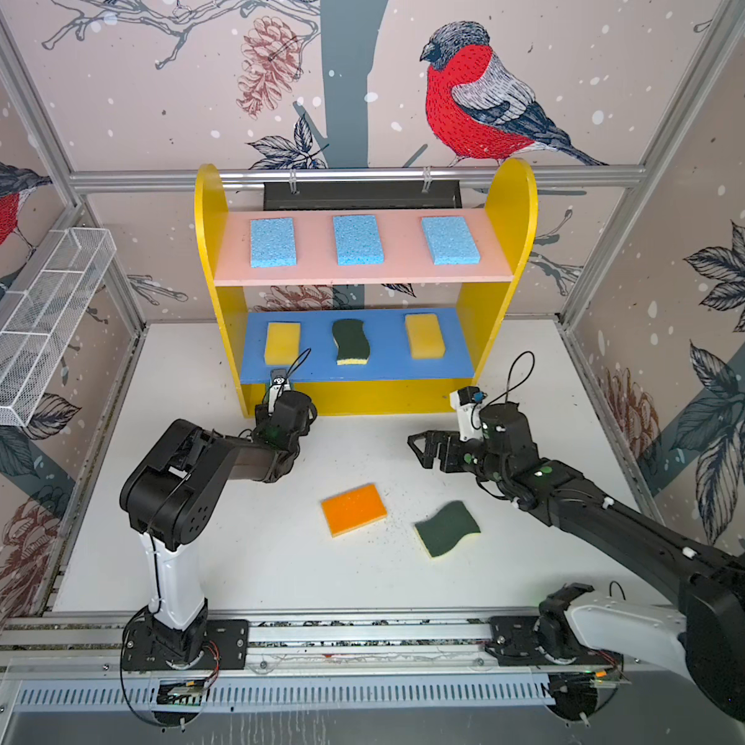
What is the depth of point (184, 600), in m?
0.61
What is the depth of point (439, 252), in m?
0.75
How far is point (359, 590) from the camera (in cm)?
82.5
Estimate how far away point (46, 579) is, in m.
0.87
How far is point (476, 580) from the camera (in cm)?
81.2
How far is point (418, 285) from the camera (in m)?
1.21
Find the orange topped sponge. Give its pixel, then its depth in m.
(346, 511), 0.880 m
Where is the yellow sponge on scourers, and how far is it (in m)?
(426, 338), 0.975 m
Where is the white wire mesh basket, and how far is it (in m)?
(66, 287), 0.869 m
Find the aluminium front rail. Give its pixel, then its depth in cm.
(67, 645), 76.3 cm
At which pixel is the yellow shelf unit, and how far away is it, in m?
(331, 361), 0.954 m
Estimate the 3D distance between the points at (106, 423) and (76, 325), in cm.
36.7
